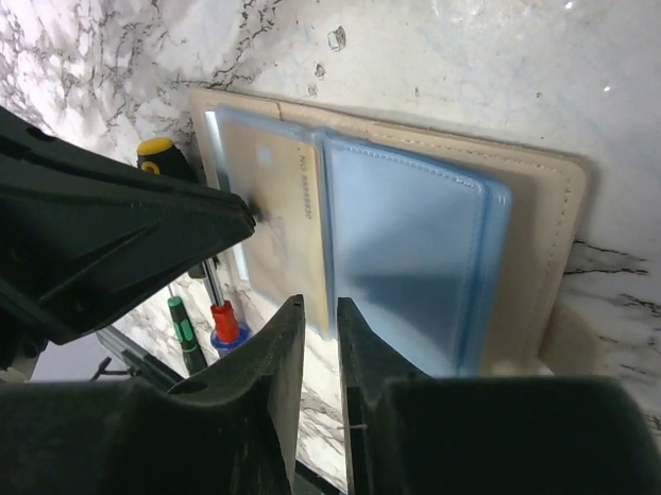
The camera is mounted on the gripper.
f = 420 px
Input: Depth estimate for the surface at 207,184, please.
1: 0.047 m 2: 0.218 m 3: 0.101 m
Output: 2
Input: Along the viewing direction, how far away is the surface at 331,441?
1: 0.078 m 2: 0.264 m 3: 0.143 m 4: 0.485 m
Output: 2
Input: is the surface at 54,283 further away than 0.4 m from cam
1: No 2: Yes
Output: 1
